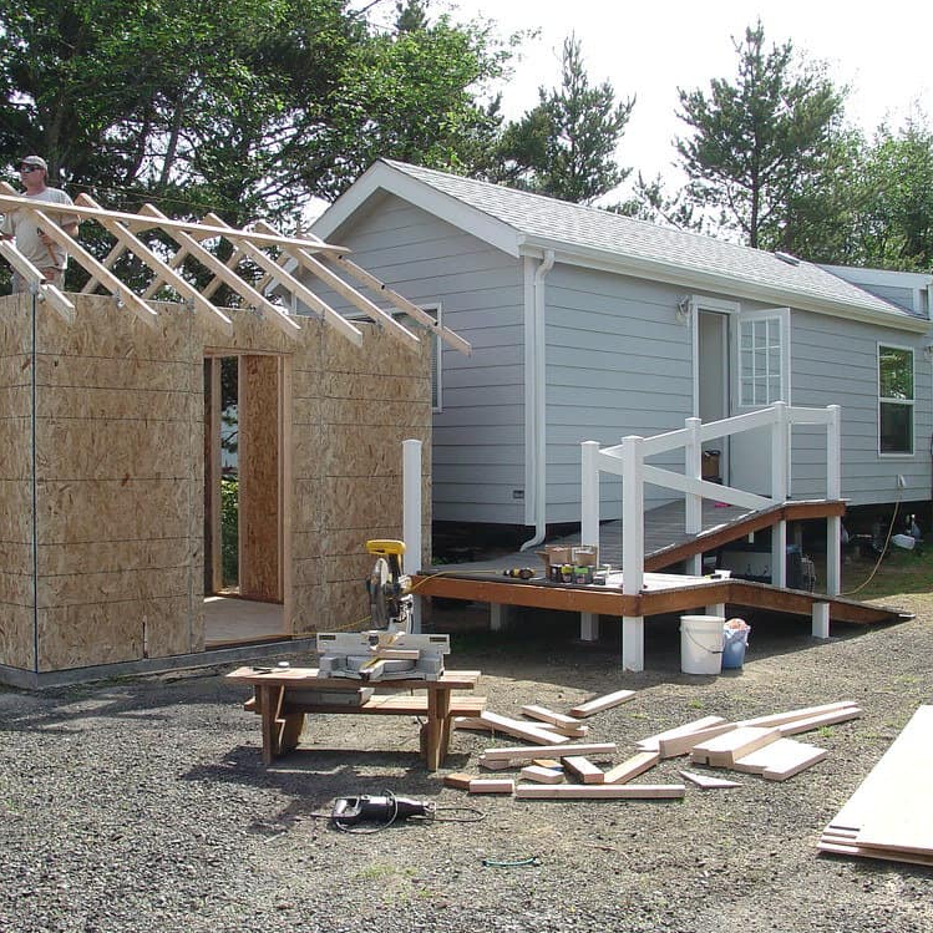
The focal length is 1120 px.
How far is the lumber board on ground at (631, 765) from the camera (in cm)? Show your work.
Edge pixels: (605, 784), (657, 751)
Physical span ≈ 32.5 cm
Span in pixels = √((657 - 605)² + (784 - 751)²) = 62 px
Distance from the camera = focal length × physical span / span in pixels = 1120 × 32.5 / 62 = 587.1 cm
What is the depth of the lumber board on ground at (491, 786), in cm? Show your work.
Edge pixels: (468, 786), (514, 787)
Physical span ≈ 23.4 cm
Span in pixels = √((514 - 468)² + (787 - 786)²) = 46 px
Distance from the camera = focal length × physical span / span in pixels = 1120 × 23.4 / 46 = 569.7 cm
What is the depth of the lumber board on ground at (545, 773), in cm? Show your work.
Edge pixels: (519, 773), (565, 775)
Physical span ≈ 23.7 cm
Span in pixels = √((565 - 519)² + (775 - 773)²) = 46 px
Distance from the camera = focal length × physical span / span in pixels = 1120 × 23.7 / 46 = 577.0 cm
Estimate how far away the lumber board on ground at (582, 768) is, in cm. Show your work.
Edge pixels: (563, 757), (601, 784)
Physical span ≈ 24.3 cm
Span in pixels = √((601 - 563)² + (784 - 757)²) = 47 px
Distance from the camera = focal length × physical span / span in pixels = 1120 × 24.3 / 47 = 579.1 cm
